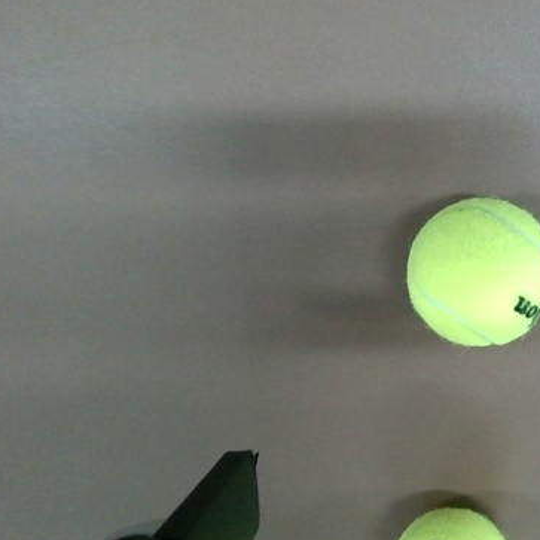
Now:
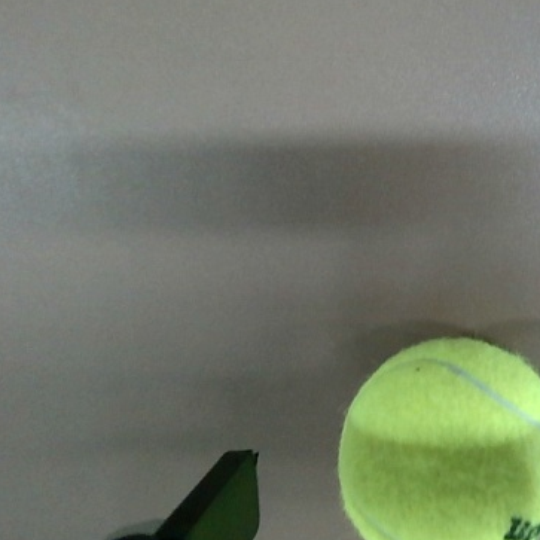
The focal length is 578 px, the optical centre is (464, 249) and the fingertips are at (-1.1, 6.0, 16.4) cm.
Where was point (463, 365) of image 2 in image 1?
[490, 209]
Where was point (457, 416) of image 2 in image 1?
[487, 233]
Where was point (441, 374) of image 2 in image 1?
[475, 212]
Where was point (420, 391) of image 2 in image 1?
[463, 222]
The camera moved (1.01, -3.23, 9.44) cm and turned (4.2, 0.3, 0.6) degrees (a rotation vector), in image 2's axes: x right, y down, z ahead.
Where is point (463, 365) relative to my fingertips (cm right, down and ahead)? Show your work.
In image 1: (490, 209)
Lens distortion: small
Without the rotation = (490, 209) rotated by (-4.2, -0.3, -0.6) degrees = (487, 251)
Shift in y = 251 − 365 = -114 px
Pixels from centre = 251 − 249 = 2 px
Depth = (focal length × move down − pixels from centre × move ahead) ÷ shift = (578 × (-3.23) − 2 × 9.44) ÷ (-114) = (-1866.94 − 18.88) ÷ (-114) = -1885.82 ÷ (-114) = 16.5 cm
Right of the camera = (x − centre x) × depth ÷ focal length = (463 − 464) × 16.5 ÷ 578 = 0.0 cm
Down from the camera = (y − centre y) × depth ÷ focal length = (365 − 249) × 16.5 ÷ 578 = 3.3 cm
Offset = (right, down, depth) − fingertips = (0.0, 3.3, 16.5) − (-1.1, 6.0, 16.4) = (1.1, -2.7, 0.1) cm
Between the fingers? no
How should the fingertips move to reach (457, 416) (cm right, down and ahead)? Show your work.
In image 1: (487, 233)
Lens distortion: small
Without the rotation = (487, 233) rotated by (-4.2, -0.3, -0.6) degrees = (484, 275)
Shift in y = 275 − 416 = -141 px
Pixels from centre = 275 − 249 = 26 px
Depth = (focal length × move down − pixels from centre × move ahead) ÷ shift = (578 × (-3.23) − 26 × 9.44) ÷ (-141) = (-1866.94 − 245.44) ÷ (-141) = -2112.38 ÷ (-141) = 15.0 cm
Right of the camera = (x − centre x) × depth ÷ focal length = (457 − 464) × 15.0 ÷ 578 = -0.2 cm
Down from the camera = (y − centre y) × depth ÷ focal length = (416 − 249) × 15.0 ÷ 578 = 4.3 cm
Offset = (right, down, depth) − fingertips = (-0.2, 4.3, 15.0) − (-1.1, 6.0, 16.4) = (0.9, -1.7, -1.4) cm
Between the fingers? maybe
